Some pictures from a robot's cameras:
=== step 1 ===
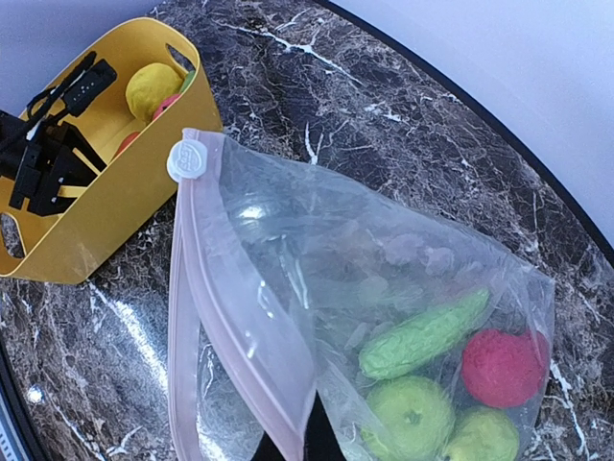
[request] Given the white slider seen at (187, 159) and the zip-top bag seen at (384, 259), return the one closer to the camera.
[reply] Of the white slider seen at (187, 159) and the zip-top bag seen at (384, 259), nearest the camera position is the white slider.
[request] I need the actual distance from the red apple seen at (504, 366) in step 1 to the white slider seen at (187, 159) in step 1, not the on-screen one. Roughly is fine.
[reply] The real-world distance between the red apple seen at (504, 366) in step 1 and the white slider seen at (187, 159) in step 1 is approximately 29 centimeters.
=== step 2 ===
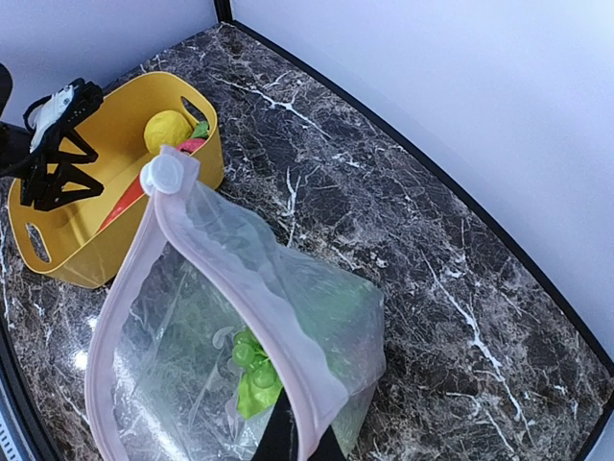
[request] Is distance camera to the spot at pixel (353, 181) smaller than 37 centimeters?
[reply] no
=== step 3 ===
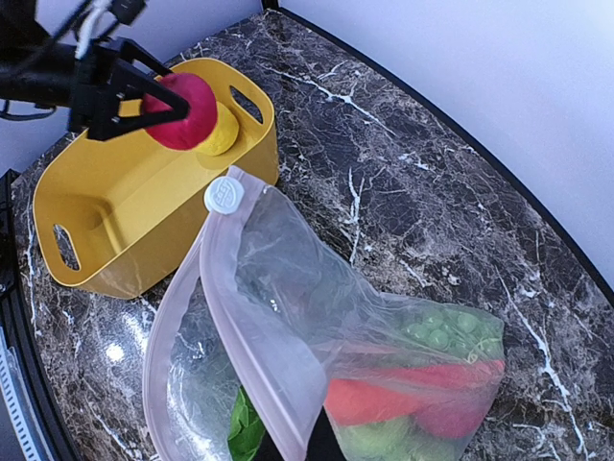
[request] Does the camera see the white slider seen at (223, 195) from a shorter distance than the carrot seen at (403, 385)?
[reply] yes
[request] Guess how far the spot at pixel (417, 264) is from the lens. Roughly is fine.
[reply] The estimated depth of the spot at pixel (417, 264) from the camera is 37 centimeters.
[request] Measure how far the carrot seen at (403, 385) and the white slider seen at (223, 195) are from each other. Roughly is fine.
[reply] Between the carrot seen at (403, 385) and the white slider seen at (223, 195), the distance is 27 centimeters.
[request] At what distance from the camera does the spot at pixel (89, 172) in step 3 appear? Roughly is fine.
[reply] Measured from the camera, the spot at pixel (89, 172) in step 3 is 40 centimeters away.
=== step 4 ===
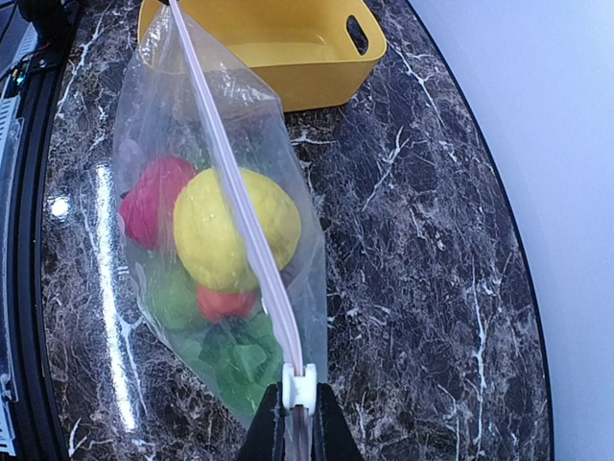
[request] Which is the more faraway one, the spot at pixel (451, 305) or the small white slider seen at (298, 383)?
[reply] Comparing how far the spot at pixel (451, 305) and the small white slider seen at (298, 383) are from the camera, the farther is the spot at pixel (451, 305).
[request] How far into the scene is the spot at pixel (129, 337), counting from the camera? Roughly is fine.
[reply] From the viewpoint of this photo, the spot at pixel (129, 337) is 33 centimeters away.
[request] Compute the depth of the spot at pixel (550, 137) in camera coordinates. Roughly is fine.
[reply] In this image, the depth of the spot at pixel (550, 137) is roughly 40 centimeters.
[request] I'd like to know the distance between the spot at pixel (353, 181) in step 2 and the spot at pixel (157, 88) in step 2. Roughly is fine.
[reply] Straight-line distance, the spot at pixel (353, 181) in step 2 to the spot at pixel (157, 88) in step 2: 33 centimeters.
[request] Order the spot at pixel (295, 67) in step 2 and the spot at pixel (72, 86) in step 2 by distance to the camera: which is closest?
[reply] Looking at the spot at pixel (295, 67) in step 2 and the spot at pixel (72, 86) in step 2, the camera sits closer to the spot at pixel (72, 86) in step 2.
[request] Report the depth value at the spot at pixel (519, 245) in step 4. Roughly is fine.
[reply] The range from the camera to the spot at pixel (519, 245) in step 4 is 47 centimeters.
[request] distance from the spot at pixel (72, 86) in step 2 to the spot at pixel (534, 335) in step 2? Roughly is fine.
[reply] Measured point to point, the spot at pixel (72, 86) in step 2 and the spot at pixel (534, 335) in step 2 are 65 centimeters apart.
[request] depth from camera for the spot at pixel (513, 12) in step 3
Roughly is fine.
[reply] Looking through the camera, the spot at pixel (513, 12) in step 3 is about 26 centimeters away.
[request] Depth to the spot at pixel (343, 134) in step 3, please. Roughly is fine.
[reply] As far as I can tell, the spot at pixel (343, 134) in step 3 is 45 centimeters from the camera.
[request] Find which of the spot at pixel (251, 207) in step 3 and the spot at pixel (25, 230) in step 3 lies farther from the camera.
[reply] Checking the spot at pixel (251, 207) in step 3 against the spot at pixel (25, 230) in step 3, the farther from the camera turns out to be the spot at pixel (25, 230) in step 3.
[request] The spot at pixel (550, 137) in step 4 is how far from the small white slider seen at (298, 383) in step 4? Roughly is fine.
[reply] distance from the small white slider seen at (298, 383) in step 4 to the spot at pixel (550, 137) in step 4 is roughly 54 centimeters
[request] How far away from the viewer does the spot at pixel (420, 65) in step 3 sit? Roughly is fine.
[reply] The spot at pixel (420, 65) in step 3 is at a depth of 44 centimeters.
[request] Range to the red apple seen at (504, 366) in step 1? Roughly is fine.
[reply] The depth of the red apple seen at (504, 366) in step 1 is 23 centimeters.
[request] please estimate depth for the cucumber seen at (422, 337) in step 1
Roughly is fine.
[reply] Measured from the camera, the cucumber seen at (422, 337) in step 1 is 25 centimeters away.
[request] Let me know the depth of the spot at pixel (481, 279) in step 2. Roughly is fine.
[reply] The spot at pixel (481, 279) in step 2 lies at roughly 41 centimeters from the camera.
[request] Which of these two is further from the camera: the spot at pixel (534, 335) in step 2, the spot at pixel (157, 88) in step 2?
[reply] Between the spot at pixel (534, 335) in step 2 and the spot at pixel (157, 88) in step 2, the object deeper in the scene is the spot at pixel (157, 88) in step 2.
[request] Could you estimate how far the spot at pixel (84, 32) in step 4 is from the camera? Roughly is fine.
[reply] The spot at pixel (84, 32) in step 4 appears at a camera distance of 43 centimeters.
